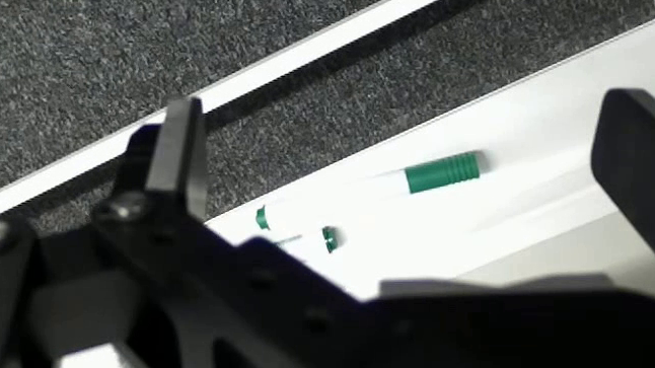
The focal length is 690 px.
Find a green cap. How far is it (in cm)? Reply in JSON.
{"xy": [452, 169], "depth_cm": 42.7}
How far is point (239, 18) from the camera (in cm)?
116.1
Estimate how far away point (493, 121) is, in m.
0.420
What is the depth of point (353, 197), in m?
0.439
